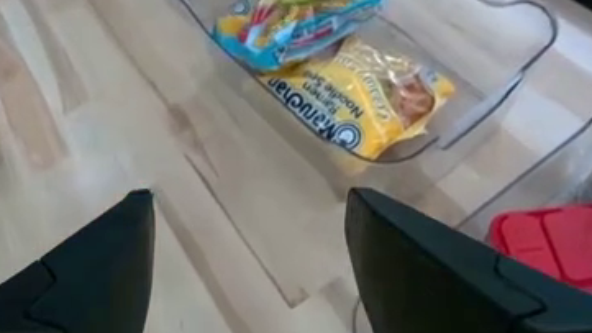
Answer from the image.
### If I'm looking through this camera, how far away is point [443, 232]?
Roughly 92 millimeters.

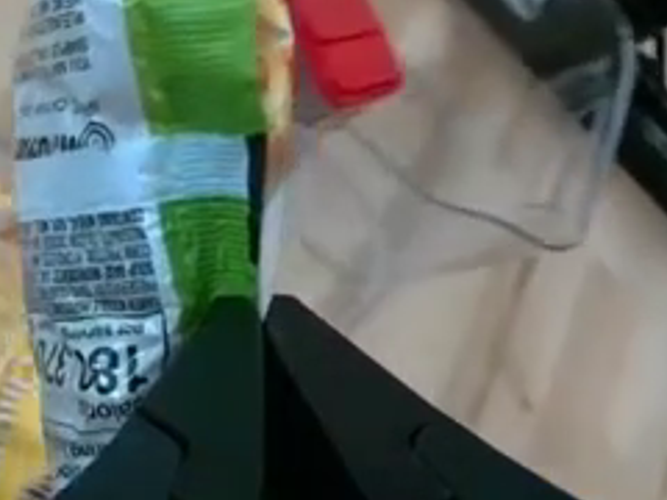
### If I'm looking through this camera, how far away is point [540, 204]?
Roughly 559 millimeters.

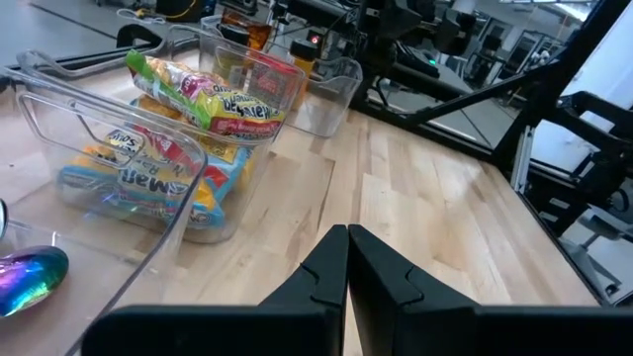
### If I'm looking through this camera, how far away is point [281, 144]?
Roughly 457 millimeters.

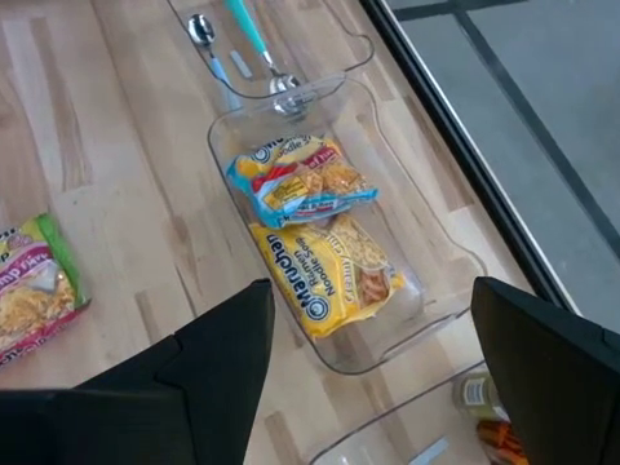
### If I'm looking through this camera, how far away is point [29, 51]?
Roughly 501 millimeters.

